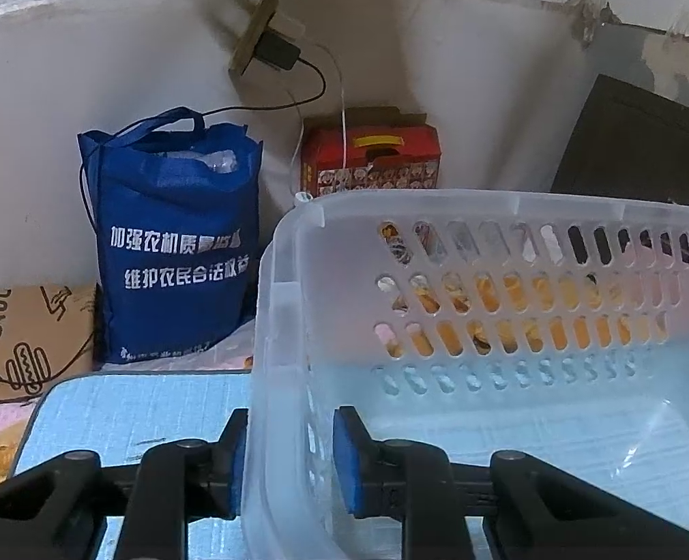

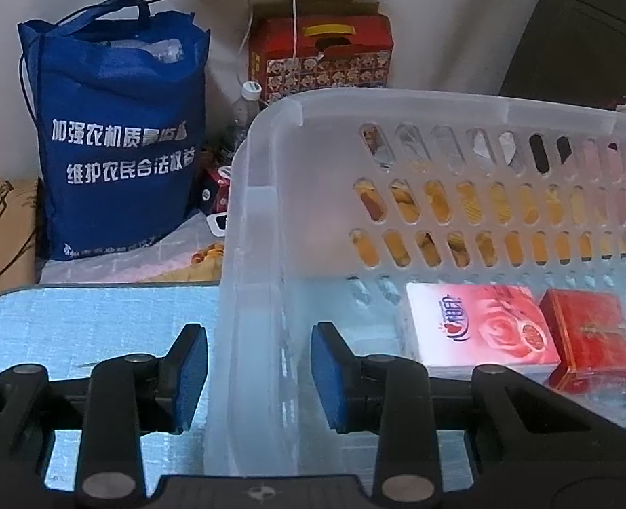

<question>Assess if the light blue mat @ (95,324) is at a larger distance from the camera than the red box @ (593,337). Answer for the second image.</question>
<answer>Yes</answer>
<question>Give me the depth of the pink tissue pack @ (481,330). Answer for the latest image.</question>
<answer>Close to 22.3 centimeters.</answer>
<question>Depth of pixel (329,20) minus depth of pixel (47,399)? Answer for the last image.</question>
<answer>It's 72.5 centimeters farther away.</answer>
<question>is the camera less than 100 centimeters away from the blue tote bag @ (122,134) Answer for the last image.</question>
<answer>Yes</answer>
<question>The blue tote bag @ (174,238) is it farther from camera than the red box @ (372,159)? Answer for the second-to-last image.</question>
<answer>No</answer>
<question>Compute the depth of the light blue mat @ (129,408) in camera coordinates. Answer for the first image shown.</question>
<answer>Roughly 27.3 centimeters.</answer>
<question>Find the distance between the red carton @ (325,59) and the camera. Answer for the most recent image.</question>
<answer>Around 81.9 centimeters.</answer>
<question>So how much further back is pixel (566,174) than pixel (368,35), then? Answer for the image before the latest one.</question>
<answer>It's 31.0 centimeters farther away.</answer>
